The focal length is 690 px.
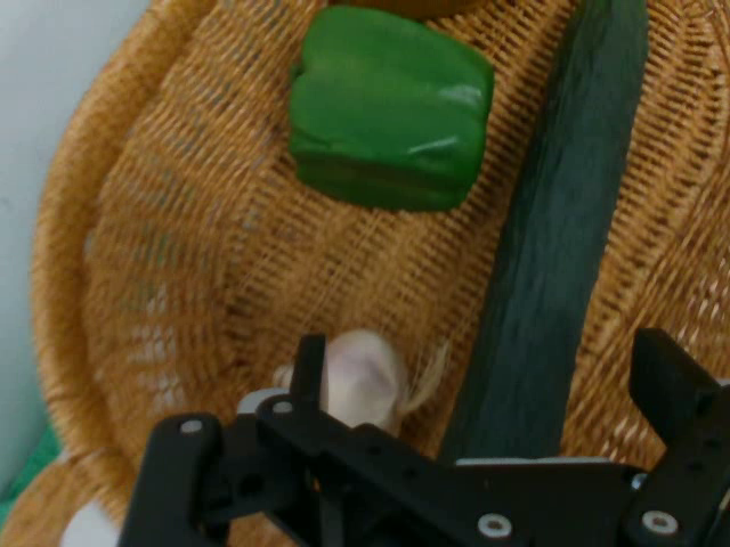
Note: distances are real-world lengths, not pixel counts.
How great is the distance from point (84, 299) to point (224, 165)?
0.084m

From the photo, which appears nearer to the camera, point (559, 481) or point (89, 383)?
point (559, 481)

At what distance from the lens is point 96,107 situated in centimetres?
27.7

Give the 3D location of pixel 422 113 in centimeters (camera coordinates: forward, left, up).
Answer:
(26.3, -2.2, 6.1)

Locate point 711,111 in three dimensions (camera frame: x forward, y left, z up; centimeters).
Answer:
(30.4, -15.1, 7.1)

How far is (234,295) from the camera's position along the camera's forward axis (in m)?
0.305

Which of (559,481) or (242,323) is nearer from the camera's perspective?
(559,481)

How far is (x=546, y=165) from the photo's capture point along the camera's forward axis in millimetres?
250

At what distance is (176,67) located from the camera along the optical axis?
0.306 metres

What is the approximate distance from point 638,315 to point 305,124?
156 millimetres

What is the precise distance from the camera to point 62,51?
1.107 ft

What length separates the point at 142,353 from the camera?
291 mm

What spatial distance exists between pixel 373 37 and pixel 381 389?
0.139 m

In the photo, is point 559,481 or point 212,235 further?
point 212,235

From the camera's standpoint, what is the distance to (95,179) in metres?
0.283

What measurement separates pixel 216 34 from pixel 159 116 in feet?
0.153

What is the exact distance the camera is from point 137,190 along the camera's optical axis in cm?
29.6

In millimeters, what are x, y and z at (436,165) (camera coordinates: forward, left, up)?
(266, -27, 41)

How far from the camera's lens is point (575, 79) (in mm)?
263

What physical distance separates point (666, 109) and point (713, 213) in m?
0.051

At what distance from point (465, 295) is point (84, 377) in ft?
0.518
